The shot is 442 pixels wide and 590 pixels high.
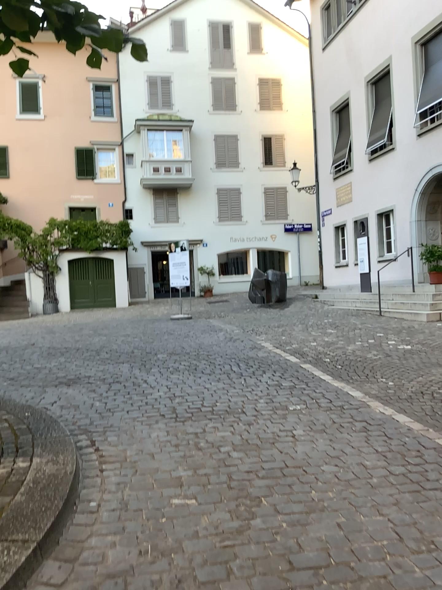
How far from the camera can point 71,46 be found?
304cm

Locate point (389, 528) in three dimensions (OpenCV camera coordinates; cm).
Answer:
(88, 125, 256)

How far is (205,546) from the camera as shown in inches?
92.8

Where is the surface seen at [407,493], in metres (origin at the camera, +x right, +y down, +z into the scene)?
(1.13, 1.24, 2.96)

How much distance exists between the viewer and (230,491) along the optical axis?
9.62ft

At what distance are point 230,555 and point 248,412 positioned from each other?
2.24 m

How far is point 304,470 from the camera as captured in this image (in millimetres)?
3254

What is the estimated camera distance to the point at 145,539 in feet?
7.88

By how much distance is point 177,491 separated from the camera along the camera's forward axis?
2.92 meters

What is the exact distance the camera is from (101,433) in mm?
3945

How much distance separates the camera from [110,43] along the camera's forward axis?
3246mm

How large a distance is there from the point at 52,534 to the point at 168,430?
5.51 feet

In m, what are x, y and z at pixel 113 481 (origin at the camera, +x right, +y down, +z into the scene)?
(-0.66, 1.20, 3.03)

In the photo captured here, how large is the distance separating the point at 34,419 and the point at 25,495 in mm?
1463

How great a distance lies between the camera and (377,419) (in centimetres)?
434
